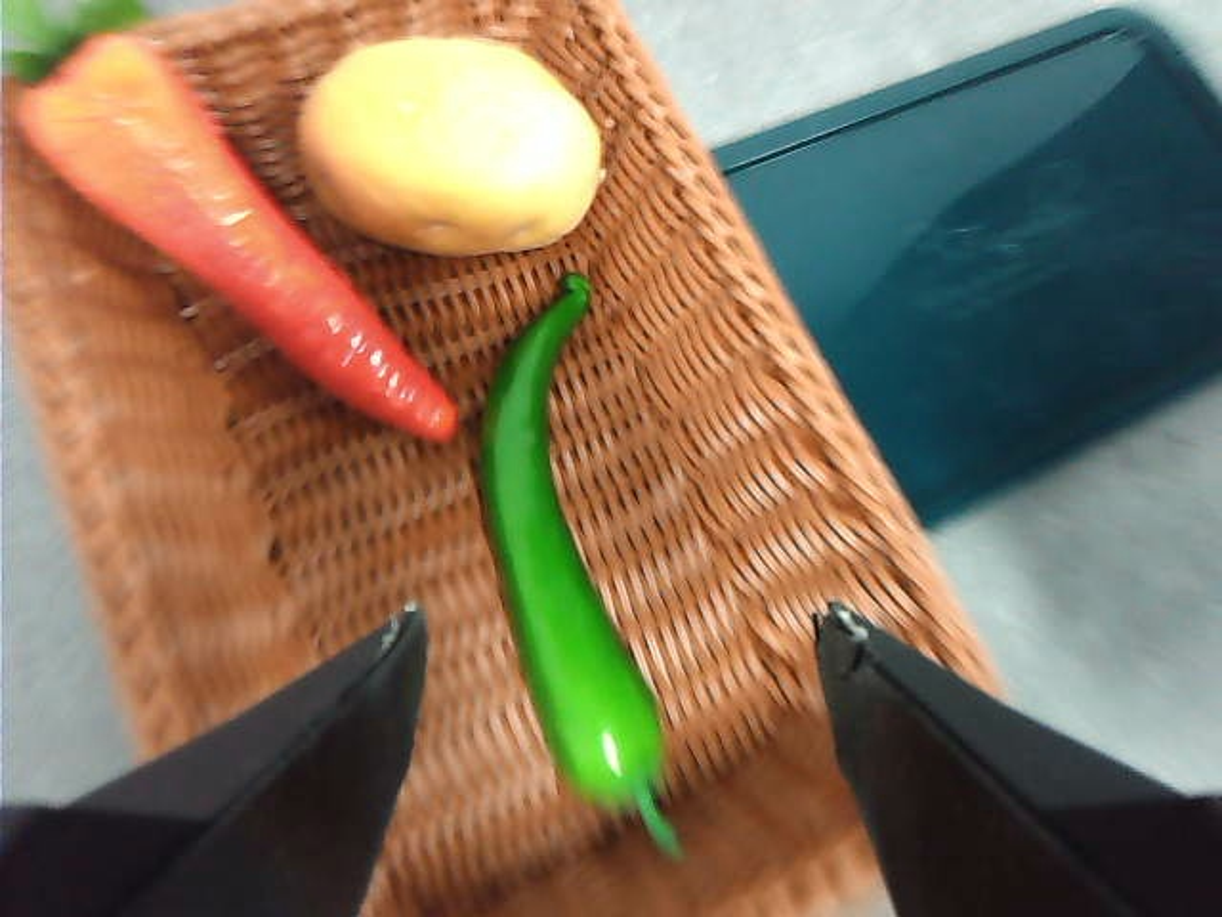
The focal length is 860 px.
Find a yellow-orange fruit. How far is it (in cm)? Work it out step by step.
Pixel: (453, 144)
Edge pixels: (300, 146), (604, 146)
Size in the image = 604 - 300 = 304 px
Real size ~ 9.0 cm
Depth = focal length * real size / size in the image = 860 * 9.0 / 304 = 25.5 cm
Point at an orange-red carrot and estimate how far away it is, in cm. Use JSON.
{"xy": [231, 230], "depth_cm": 23.4}
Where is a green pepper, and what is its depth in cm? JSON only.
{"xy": [556, 595], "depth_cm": 23.7}
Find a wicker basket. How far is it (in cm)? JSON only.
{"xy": [764, 440], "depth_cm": 25.8}
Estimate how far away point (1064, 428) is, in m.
0.318
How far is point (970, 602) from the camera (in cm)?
29.4
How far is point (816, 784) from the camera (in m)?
0.237
